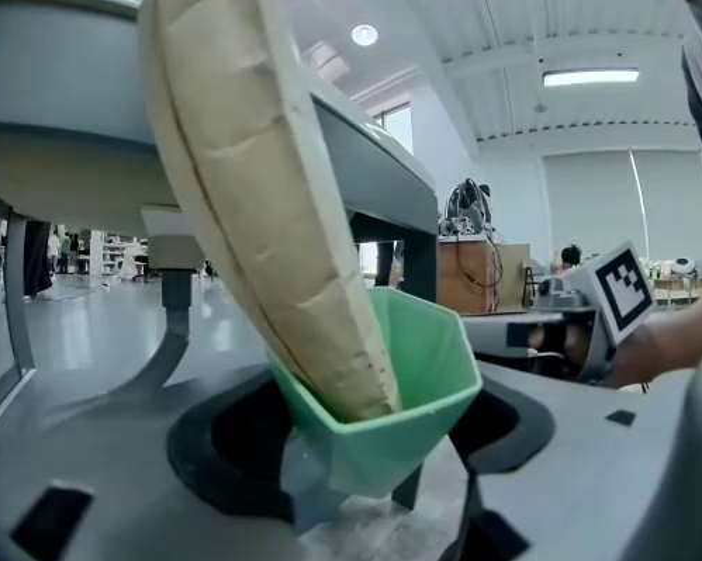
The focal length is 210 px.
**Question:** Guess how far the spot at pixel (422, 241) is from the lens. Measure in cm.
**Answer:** 36.7 centimetres

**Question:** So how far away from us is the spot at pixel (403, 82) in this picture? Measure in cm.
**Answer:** 375.8 centimetres

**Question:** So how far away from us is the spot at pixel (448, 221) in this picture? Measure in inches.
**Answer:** 39.1 inches

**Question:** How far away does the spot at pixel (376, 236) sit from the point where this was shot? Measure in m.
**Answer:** 0.438 metres

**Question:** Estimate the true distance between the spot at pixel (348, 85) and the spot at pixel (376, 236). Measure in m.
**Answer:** 6.238 metres

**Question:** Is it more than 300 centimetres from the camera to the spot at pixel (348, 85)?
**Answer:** yes

